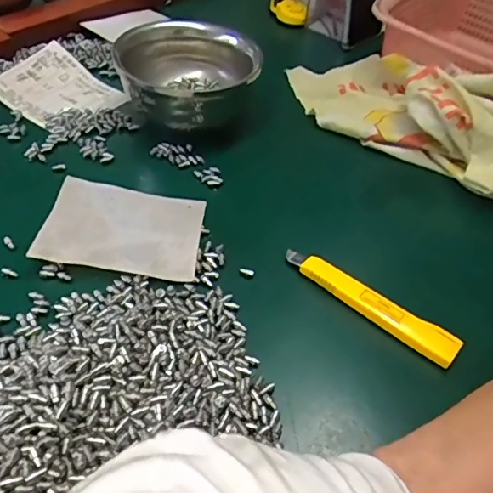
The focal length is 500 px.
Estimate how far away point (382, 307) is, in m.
0.33
